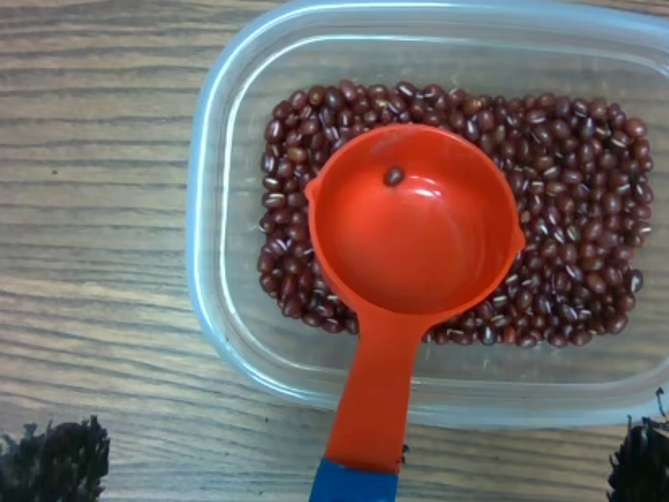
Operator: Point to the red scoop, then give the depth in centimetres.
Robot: (x=415, y=248), 17 centimeters
